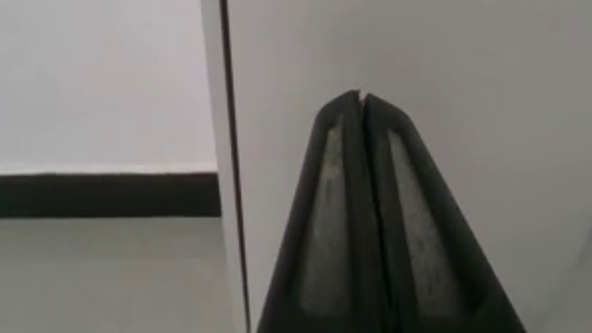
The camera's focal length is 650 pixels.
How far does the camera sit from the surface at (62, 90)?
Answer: I'd say 62.1 cm.
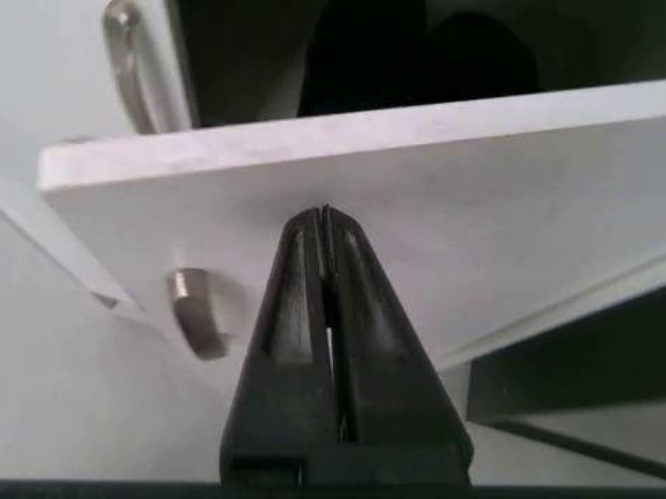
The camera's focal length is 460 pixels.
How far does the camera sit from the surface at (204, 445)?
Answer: I'd say 78.1 cm.
